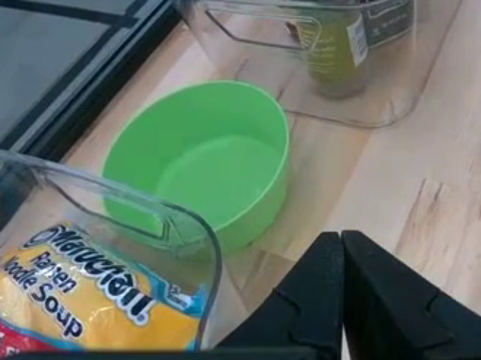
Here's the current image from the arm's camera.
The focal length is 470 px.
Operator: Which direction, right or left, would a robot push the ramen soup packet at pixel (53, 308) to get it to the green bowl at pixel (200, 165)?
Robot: right
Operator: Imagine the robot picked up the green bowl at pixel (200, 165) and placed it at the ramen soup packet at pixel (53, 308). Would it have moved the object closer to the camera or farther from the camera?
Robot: closer
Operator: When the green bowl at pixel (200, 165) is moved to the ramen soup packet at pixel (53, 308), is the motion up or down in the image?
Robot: down
